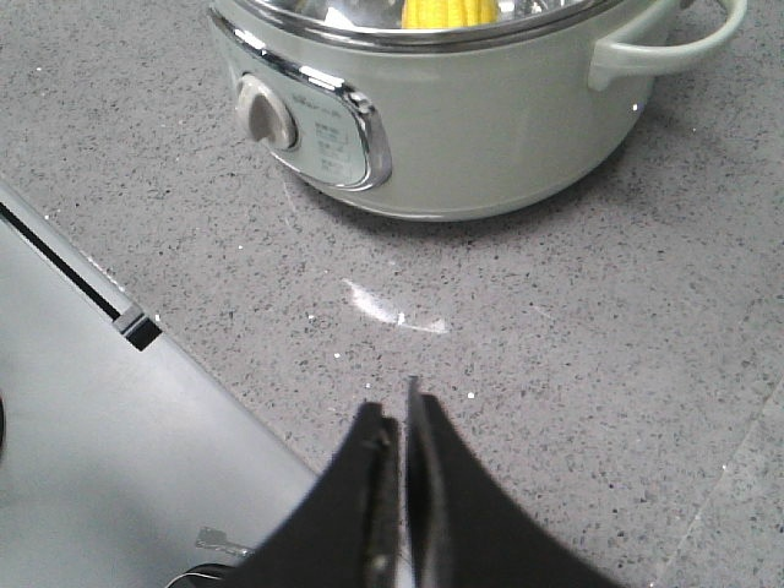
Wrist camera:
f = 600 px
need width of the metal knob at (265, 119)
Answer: It measures about 3.6 centimetres.
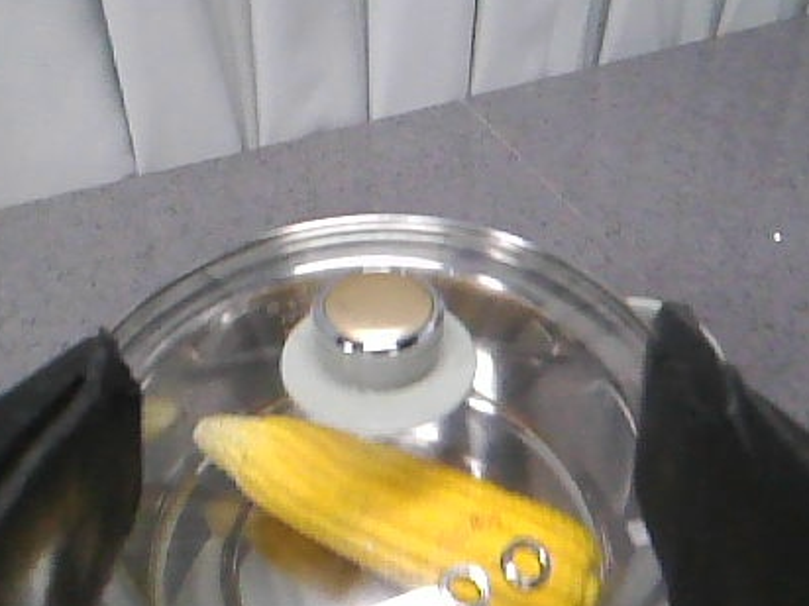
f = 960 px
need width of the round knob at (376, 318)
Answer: It measures about 4.1 centimetres.
